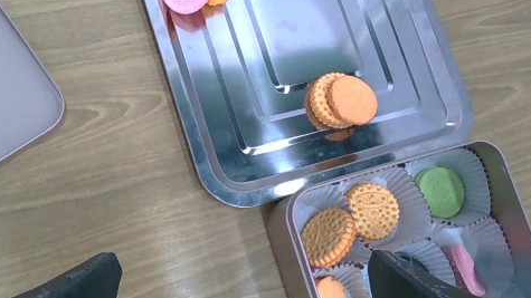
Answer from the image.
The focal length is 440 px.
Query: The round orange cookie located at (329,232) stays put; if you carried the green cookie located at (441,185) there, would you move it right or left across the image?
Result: left
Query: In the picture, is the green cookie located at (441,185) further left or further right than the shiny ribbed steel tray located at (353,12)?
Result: right
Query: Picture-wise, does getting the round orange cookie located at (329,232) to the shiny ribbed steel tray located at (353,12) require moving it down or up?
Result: up
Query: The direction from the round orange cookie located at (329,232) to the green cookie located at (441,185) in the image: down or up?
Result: up
